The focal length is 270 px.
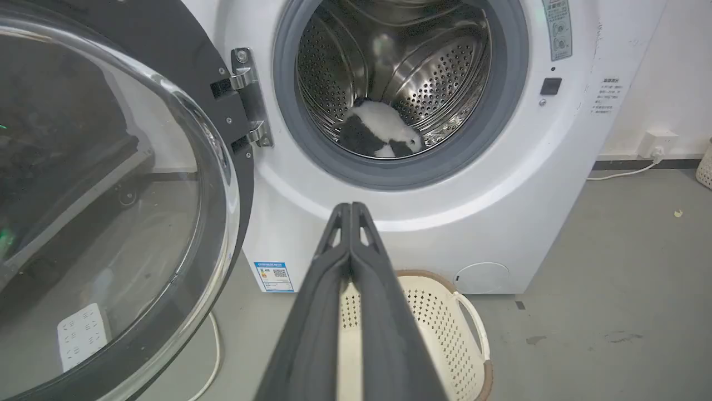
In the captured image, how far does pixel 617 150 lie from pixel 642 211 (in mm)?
265

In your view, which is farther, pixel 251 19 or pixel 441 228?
pixel 441 228

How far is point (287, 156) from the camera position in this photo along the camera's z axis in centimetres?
44.1

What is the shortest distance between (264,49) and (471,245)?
0.473 metres

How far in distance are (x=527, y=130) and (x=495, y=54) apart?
12.0 cm

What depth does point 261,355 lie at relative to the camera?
1.824ft

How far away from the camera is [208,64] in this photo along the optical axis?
29.2 cm

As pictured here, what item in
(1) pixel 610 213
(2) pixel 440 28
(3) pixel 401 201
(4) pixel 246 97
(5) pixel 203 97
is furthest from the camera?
(1) pixel 610 213

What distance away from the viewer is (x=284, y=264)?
0.574 metres

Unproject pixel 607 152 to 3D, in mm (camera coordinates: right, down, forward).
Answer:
(928, -158, 956)

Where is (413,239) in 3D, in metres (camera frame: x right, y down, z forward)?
(0.109, 0.083, 0.510)

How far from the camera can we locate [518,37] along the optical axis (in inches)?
12.49

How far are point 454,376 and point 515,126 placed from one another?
0.434m

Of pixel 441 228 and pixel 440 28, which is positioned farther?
pixel 440 28

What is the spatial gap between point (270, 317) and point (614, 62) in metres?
0.747

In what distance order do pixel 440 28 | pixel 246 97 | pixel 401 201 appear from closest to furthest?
pixel 246 97 → pixel 401 201 → pixel 440 28

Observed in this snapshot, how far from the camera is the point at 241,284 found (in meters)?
0.704

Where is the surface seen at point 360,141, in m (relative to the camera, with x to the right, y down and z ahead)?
(0.011, -0.124, 0.620)

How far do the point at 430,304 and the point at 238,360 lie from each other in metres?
0.412

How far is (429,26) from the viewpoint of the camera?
2.037 ft

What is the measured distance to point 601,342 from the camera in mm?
531

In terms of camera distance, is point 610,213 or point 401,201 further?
point 610,213

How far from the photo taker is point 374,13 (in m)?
0.610
